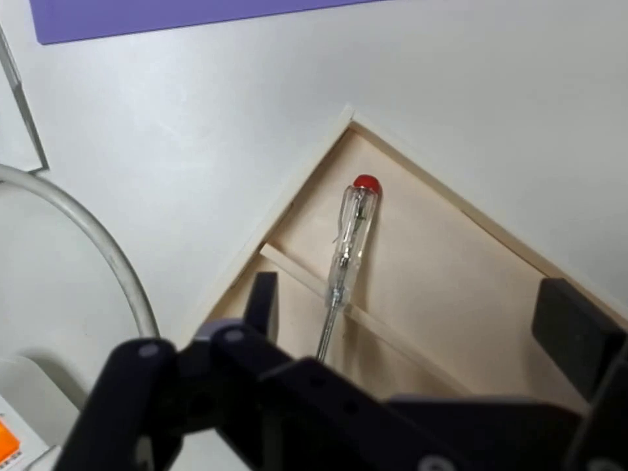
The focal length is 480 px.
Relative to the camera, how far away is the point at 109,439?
0.083 metres

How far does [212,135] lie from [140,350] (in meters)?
0.194

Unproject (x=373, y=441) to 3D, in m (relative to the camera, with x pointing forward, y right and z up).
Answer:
(0.074, 0.009, -0.032)

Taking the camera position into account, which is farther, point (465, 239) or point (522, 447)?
point (465, 239)

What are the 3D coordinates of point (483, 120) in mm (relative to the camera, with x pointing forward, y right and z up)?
(281, 100, 68)

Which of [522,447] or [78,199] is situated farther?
[78,199]

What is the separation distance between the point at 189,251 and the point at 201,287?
23 millimetres

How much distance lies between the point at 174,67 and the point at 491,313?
0.237 m

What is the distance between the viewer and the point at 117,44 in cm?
27.5

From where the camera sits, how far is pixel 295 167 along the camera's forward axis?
282 millimetres

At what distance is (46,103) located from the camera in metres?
0.277

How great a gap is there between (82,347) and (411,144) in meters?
0.231

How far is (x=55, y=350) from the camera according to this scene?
29.0 centimetres

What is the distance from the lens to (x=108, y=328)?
0.289 meters

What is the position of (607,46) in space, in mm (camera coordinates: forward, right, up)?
(278, 171, 110)

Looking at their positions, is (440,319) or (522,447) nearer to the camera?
(522,447)

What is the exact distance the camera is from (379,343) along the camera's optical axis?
0.291 meters

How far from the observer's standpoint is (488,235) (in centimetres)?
28.6

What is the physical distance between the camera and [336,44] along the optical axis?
27.6cm

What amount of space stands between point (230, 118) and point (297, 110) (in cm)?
3.9

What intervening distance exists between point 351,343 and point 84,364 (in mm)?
162
